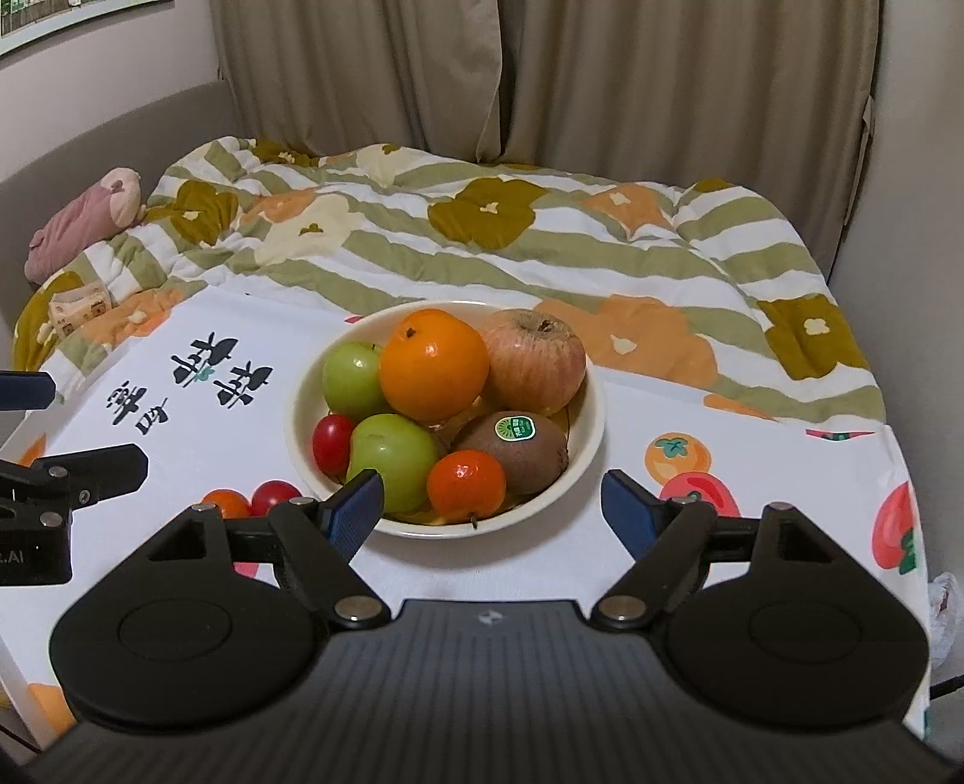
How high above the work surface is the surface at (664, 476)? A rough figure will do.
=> 0 inches
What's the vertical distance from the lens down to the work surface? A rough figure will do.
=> 9 inches
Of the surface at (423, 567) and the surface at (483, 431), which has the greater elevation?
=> The surface at (483, 431)
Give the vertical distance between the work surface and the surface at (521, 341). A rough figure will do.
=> 3 inches
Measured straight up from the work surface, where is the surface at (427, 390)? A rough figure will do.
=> 3 inches
